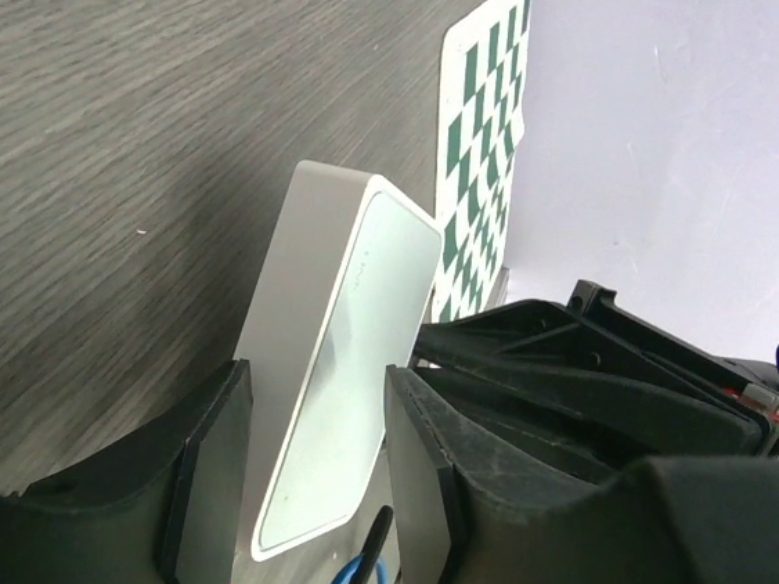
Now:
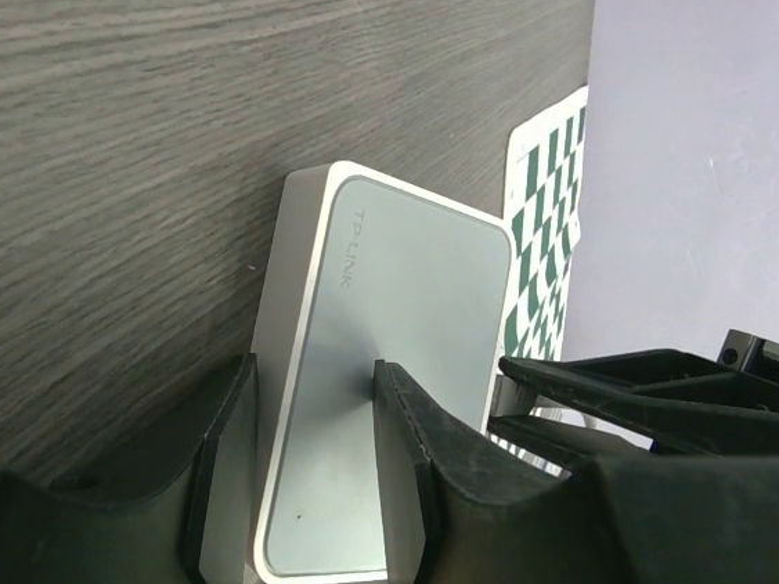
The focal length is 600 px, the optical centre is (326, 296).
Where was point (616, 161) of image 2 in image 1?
[561, 51]
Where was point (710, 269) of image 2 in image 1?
[649, 162]
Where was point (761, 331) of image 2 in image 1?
[694, 222]
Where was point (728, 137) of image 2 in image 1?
[674, 23]
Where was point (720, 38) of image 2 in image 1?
out of view
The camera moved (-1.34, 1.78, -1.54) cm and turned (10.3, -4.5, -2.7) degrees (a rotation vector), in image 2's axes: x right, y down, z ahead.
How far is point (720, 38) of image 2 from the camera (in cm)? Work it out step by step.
Same point in image 1: out of view, so can't triangulate
Depth ≈ 58.1 cm
